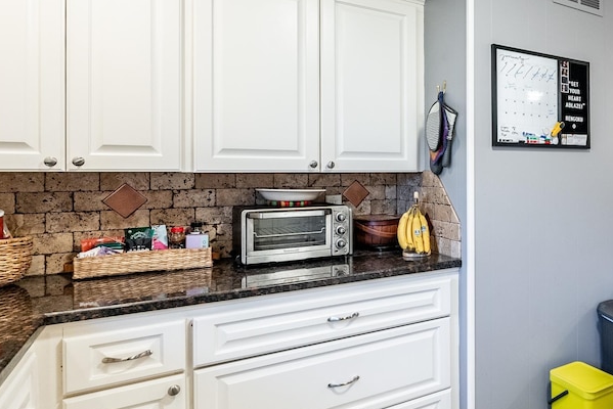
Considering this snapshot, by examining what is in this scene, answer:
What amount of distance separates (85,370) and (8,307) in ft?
1.00

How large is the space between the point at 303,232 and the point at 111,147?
85cm

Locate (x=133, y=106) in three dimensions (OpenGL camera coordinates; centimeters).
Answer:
(-64, 36, -150)

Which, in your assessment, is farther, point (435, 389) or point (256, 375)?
point (435, 389)

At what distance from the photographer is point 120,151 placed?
1.50 meters

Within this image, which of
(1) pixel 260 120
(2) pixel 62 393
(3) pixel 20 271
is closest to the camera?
(2) pixel 62 393

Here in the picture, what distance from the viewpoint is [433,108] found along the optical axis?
6.31ft

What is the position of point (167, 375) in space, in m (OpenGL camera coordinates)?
(-0.45, -0.55, -1.33)

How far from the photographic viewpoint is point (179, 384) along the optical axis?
1338mm

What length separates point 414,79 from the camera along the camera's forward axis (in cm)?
203

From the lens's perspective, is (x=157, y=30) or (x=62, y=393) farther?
(x=157, y=30)

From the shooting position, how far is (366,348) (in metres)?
1.66

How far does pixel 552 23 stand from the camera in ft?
6.45

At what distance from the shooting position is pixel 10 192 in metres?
1.60

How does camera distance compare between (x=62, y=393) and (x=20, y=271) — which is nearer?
(x=62, y=393)

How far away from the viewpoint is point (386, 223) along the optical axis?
2.09 m

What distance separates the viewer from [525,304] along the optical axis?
1944mm

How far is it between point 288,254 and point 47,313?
0.91 metres

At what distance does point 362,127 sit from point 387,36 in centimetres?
46

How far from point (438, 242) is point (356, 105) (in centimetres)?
77

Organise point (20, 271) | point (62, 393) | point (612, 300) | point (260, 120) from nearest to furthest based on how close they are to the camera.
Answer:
point (62, 393), point (20, 271), point (260, 120), point (612, 300)

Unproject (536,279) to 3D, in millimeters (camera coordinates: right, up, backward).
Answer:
(1111, -362, -1965)

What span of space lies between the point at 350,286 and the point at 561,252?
117 centimetres
